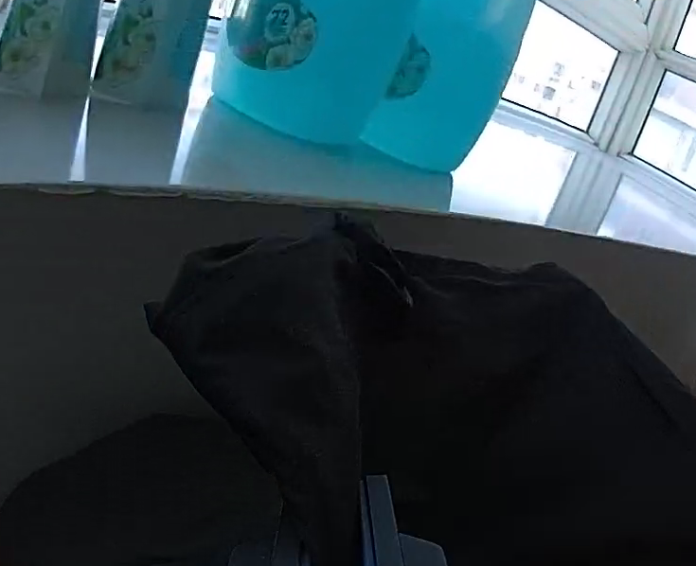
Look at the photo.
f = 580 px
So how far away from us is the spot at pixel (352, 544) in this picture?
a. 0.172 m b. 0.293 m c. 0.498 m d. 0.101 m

d

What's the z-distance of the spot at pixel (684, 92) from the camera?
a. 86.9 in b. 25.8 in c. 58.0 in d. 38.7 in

c

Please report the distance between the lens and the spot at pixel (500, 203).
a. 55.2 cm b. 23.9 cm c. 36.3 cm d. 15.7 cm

c

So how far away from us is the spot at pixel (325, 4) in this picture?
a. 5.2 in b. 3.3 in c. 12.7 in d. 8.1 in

c

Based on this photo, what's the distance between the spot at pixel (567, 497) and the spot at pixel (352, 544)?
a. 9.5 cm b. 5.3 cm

a

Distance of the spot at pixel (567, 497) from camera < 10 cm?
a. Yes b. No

b

